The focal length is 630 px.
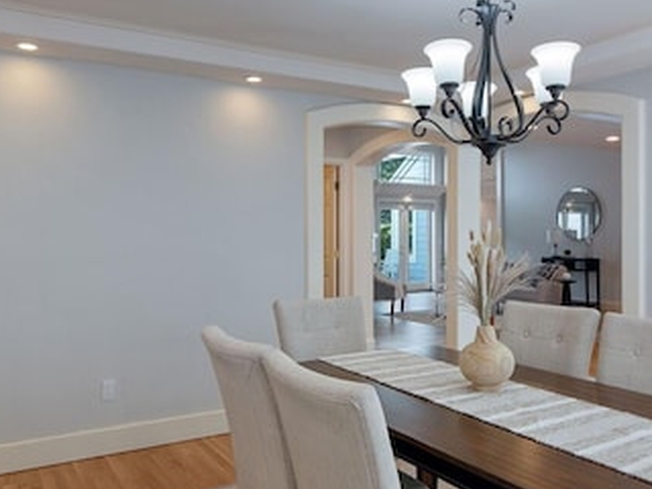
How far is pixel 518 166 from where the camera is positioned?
409 inches

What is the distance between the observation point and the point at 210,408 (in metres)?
4.31

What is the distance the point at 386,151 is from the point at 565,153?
3.92 metres

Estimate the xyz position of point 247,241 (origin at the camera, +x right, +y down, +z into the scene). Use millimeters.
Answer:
(-530, -27, 4377)

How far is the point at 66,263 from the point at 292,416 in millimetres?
2646

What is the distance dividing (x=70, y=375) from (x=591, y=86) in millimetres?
3855

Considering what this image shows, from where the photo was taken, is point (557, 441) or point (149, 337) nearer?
point (557, 441)

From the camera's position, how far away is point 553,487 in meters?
1.44

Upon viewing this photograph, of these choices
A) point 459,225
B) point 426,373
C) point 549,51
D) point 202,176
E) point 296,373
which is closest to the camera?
point 296,373

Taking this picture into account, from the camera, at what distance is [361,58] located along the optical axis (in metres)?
4.19

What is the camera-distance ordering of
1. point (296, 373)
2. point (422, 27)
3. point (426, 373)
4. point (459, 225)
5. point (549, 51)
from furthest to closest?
1. point (459, 225)
2. point (422, 27)
3. point (426, 373)
4. point (549, 51)
5. point (296, 373)

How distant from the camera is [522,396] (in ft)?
7.06

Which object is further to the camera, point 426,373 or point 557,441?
point 426,373

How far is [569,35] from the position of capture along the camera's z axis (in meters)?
3.64

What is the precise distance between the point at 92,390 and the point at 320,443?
2.80 m

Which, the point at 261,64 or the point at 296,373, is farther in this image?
the point at 261,64

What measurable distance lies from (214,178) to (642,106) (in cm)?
282

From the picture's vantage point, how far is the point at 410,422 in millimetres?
1932

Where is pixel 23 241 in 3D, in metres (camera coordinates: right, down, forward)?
(-1.73, -0.02, 3.72)

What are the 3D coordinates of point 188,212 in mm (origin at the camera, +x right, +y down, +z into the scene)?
(-891, -213, 4174)

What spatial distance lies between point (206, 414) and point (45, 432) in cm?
96

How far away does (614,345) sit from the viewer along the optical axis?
2489 mm

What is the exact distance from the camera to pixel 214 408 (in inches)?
170
